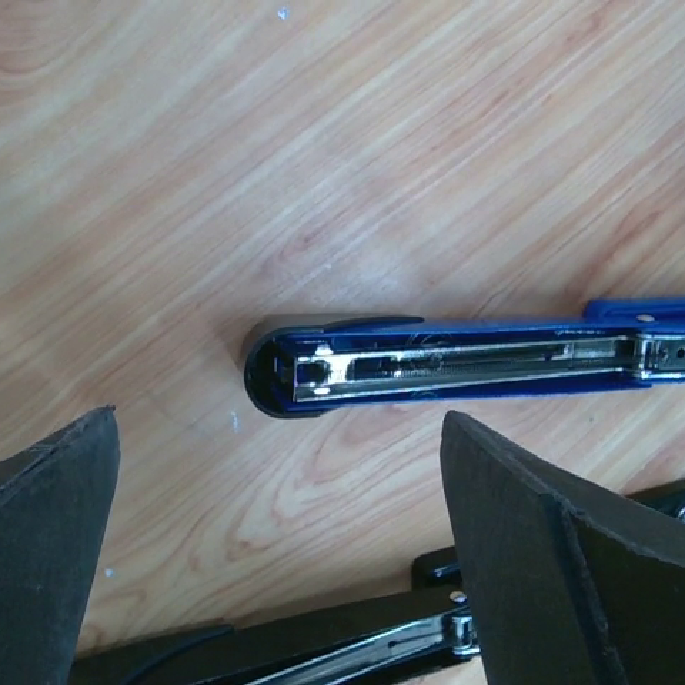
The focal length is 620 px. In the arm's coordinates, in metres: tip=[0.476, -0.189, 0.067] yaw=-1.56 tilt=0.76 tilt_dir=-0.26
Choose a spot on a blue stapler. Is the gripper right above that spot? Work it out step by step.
Blue stapler: pixel (324, 363)
Where the gripper would land: (250, 390)
Gap right in the image: about 0.021 m
Gap up in the image: about 0.008 m
Image right, in the arm's axes = (cos(yaw), sin(yaw)) = (cos(-1.56), sin(-1.56)) = (0.011, -1.000)
Image up, in the arm's axes = (-sin(yaw), cos(yaw)) = (1.000, 0.011)
Move = gap right * image right + gap up * image up = 0.021 * (0.011, -1.000) + 0.008 * (1.000, 0.011) = (0.008, -0.021) m
New position = tip + move = (0.476, -0.189) + (0.008, -0.021) = (0.484, -0.210) m
Length of the move = sqrt(0.008^2 + (-0.021)^2) = 0.022 m
Lined up (within 0.02 m)? 0.022 >= 0.02, so no
